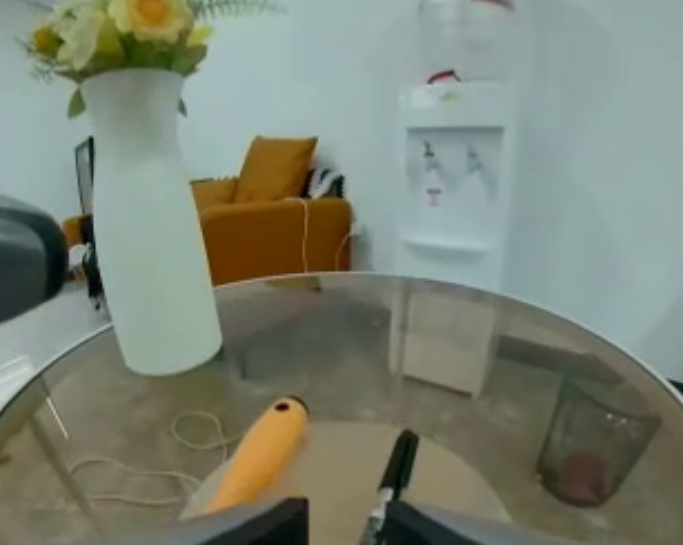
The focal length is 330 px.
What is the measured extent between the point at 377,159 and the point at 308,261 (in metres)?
0.47

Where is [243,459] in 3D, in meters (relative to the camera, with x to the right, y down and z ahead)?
(-0.053, 0.098, 0.157)

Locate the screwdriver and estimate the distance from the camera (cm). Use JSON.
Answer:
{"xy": [248, 452], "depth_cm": 16.1}

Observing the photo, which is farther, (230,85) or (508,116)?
(230,85)

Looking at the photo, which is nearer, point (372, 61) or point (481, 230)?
point (481, 230)

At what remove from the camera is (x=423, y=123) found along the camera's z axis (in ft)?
2.73

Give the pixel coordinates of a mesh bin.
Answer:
(588, 443)

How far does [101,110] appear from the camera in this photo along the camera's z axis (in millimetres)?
207

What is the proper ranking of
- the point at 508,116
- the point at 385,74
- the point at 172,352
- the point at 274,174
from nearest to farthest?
the point at 172,352 < the point at 508,116 < the point at 385,74 < the point at 274,174

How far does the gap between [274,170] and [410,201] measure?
27.37 inches

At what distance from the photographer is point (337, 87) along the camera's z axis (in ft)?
4.31

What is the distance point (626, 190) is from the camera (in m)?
0.81

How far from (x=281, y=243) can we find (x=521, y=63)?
901mm

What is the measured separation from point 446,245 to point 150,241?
749 millimetres

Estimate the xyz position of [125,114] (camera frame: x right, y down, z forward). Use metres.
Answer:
(-0.152, -0.117, 0.212)

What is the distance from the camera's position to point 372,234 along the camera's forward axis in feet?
4.50

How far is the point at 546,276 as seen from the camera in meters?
1.00

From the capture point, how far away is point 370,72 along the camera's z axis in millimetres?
1216

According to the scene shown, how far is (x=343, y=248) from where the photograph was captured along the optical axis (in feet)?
4.55
